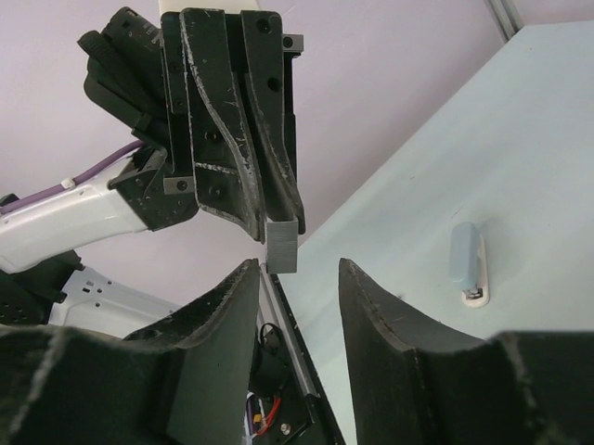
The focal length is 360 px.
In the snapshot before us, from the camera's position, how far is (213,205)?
0.202 m

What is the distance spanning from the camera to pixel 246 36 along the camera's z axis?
189 millimetres

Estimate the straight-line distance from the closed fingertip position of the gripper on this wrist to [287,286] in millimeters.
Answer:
602

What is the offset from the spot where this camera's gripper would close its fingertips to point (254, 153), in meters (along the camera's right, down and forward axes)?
(-0.020, -0.050, 0.019)

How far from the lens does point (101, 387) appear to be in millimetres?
38

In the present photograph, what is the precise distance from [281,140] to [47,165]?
0.664 meters

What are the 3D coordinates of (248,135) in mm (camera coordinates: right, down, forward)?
(-25, -42, 172)

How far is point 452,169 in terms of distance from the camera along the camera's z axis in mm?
625

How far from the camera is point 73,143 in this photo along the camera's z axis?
0.646 m

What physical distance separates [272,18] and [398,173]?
22.60 inches

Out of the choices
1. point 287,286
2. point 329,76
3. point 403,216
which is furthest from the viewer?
point 287,286

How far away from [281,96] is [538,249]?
38.7 centimetres

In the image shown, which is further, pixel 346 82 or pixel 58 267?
pixel 346 82

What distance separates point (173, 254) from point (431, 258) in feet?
1.769

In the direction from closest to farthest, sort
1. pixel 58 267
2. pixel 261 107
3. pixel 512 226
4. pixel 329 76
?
pixel 261 107 → pixel 58 267 → pixel 512 226 → pixel 329 76

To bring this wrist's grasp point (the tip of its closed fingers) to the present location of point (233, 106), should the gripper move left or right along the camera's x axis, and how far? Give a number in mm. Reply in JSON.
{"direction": "left", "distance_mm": 32}

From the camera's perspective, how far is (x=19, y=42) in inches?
22.34

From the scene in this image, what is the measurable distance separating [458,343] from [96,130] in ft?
2.385

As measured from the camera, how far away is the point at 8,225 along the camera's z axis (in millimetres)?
358

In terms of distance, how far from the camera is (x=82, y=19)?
57.2 centimetres

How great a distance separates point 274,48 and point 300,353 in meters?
0.500

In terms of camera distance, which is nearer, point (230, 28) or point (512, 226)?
point (230, 28)

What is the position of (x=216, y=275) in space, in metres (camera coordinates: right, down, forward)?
(-0.195, 0.117, 0.839)

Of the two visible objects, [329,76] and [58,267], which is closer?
[58,267]

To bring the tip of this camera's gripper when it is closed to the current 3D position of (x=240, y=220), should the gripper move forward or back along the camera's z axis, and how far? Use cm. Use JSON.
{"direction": "forward", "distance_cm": 4.4}

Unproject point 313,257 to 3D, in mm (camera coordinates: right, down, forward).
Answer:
(24, 66, 746)

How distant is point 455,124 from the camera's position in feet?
2.301
